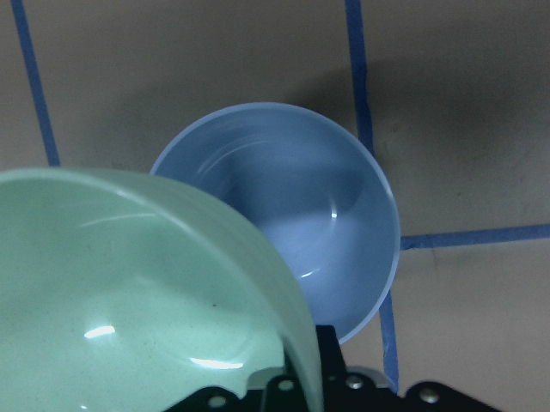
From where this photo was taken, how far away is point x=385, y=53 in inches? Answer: about 10.3 in
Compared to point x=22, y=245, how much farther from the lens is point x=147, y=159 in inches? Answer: about 5.4 in
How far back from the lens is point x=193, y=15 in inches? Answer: about 10.8 in
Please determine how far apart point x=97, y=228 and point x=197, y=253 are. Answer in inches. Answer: about 1.8 in
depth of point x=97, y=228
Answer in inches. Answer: about 7.0 in
